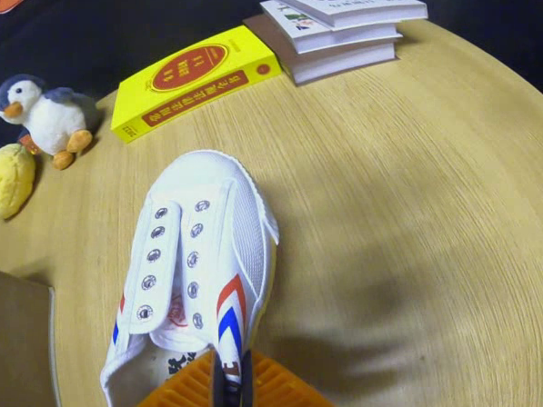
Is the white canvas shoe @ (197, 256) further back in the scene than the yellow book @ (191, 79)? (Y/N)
N.
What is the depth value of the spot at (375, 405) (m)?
0.170 m.
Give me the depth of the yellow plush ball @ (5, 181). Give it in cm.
39.2 cm.
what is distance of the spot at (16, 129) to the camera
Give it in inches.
25.9 in.
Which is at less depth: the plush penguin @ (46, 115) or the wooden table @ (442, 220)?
The wooden table.
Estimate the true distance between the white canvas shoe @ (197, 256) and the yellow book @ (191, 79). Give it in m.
0.343 m.
